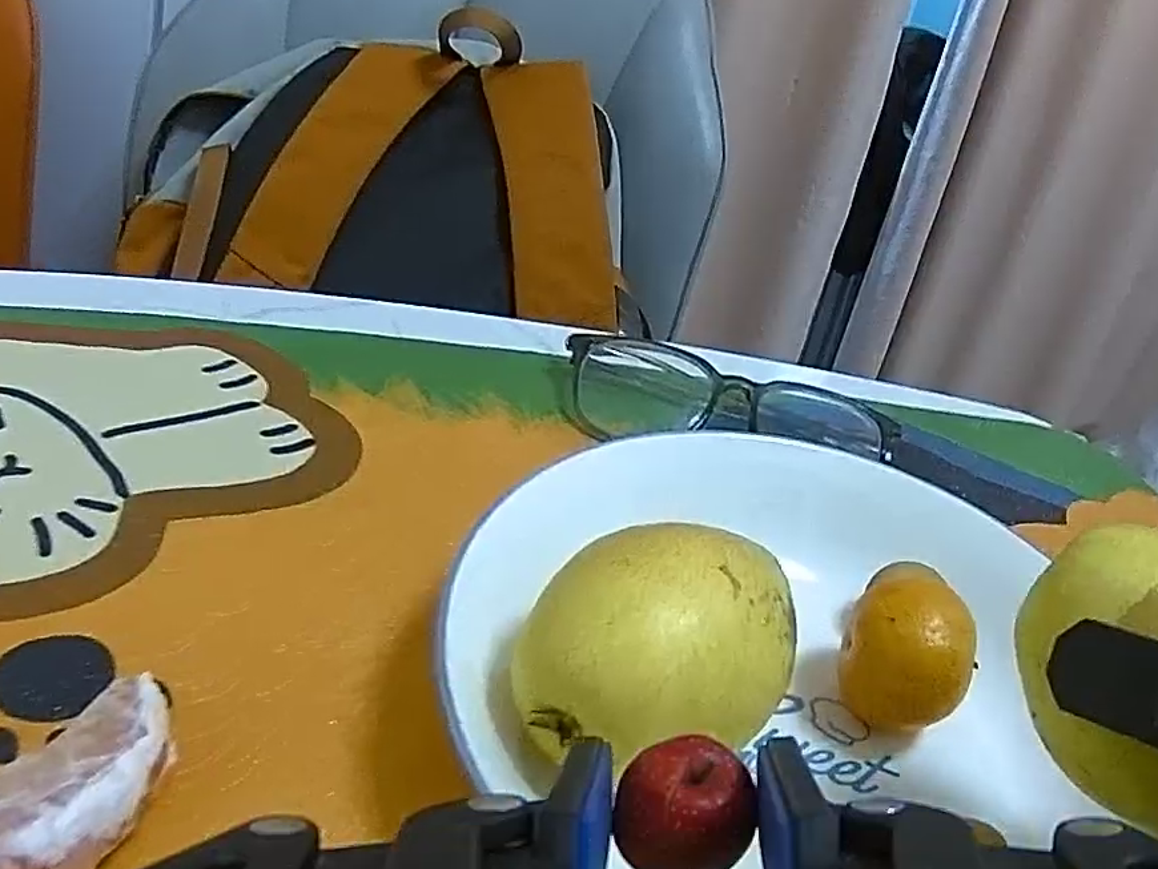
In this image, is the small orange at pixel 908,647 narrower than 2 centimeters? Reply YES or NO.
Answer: NO.
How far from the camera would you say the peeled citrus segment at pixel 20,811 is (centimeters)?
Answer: 16.8 centimeters.
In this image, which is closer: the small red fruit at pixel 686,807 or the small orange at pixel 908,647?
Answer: The small red fruit.
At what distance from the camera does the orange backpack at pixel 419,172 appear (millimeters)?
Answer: 614 millimeters.
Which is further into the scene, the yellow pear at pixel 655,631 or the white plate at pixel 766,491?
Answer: The white plate.
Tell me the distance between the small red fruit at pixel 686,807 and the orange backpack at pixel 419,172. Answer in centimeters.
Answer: 58.7 centimeters.
